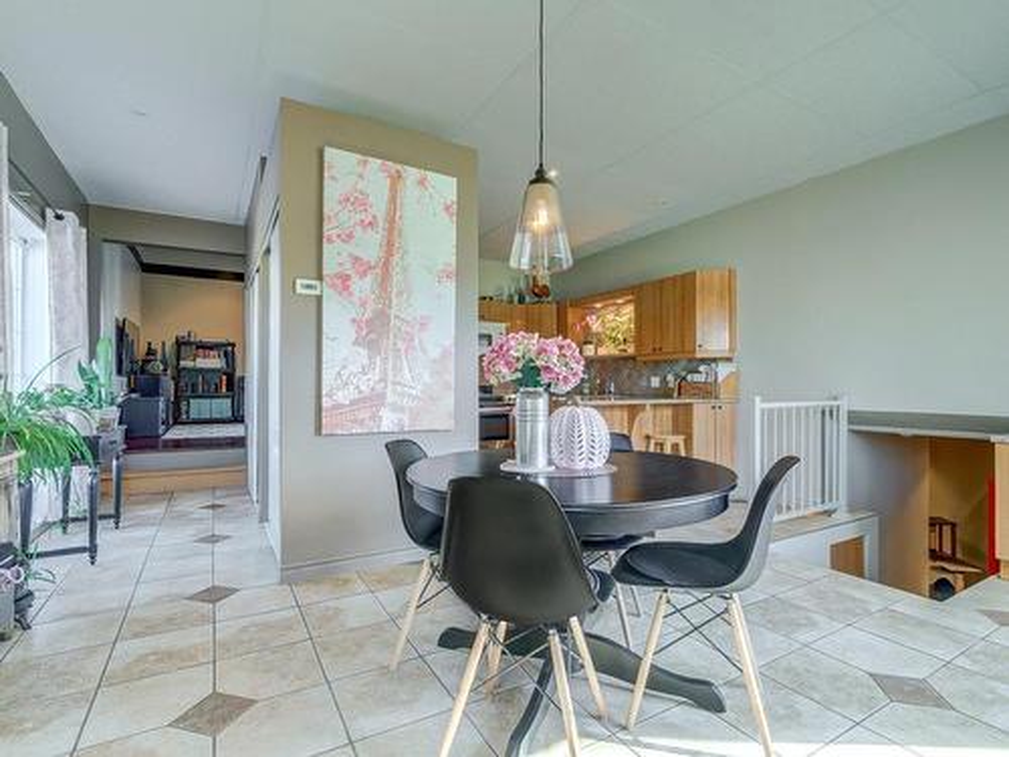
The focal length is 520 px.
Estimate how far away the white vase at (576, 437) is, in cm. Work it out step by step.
Endpoints: (580, 404), (580, 471)
Physical size ≈ 26.1 cm
Size in the image = 471 - 404 = 67 px
Distance from the camera = focal length · physical size / size in the image = 520 · 26.1 / 67 = 202.6 cm
